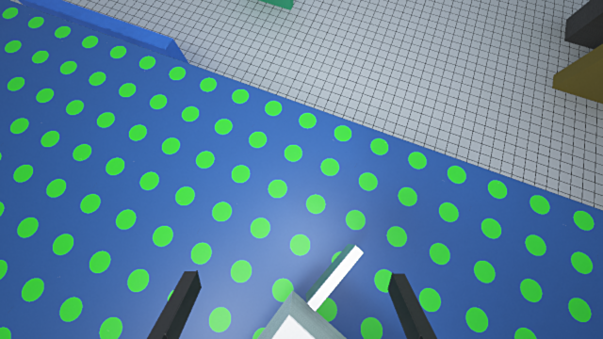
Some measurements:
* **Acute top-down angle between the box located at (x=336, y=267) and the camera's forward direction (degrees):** 43
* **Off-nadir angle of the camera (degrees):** 16
